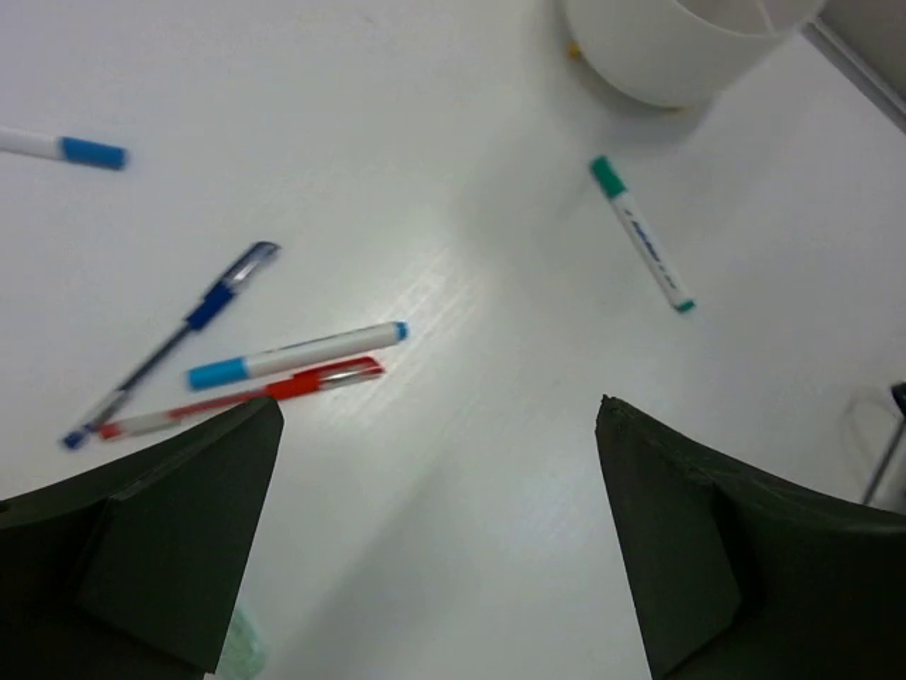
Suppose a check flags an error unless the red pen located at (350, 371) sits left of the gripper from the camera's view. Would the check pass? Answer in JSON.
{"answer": "yes"}
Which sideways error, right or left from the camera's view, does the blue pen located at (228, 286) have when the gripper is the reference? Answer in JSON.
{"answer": "left"}
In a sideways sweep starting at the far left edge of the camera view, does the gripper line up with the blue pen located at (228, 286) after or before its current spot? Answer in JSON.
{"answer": "before"}
